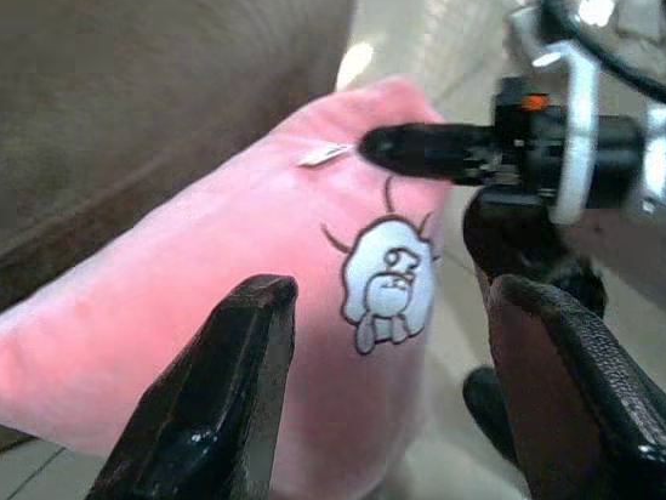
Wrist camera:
Checking: how far is pixel 578,81 from my camera right now? Give it in centimetres. Round it.
=> I'd say 22 cm.
Tell me if pixel 66,267 is farther away than pixel 539,481.
=> yep
what is the distance from camera to pixel 91,132 minus the distance to pixel 546,307
Give it in centimetres. Round it.
=> 15 cm.
Tell me if pixel 369,145 is beyond 20 cm from the camera.
=> yep
How far is pixel 527,352 from where the picture was taken? Give it in centimetres. Round it.
=> Somewhere near 8 cm.
How far off is pixel 578,81 from pixel 546,307? Give it in centimetres. Round it.
=> ~18 cm
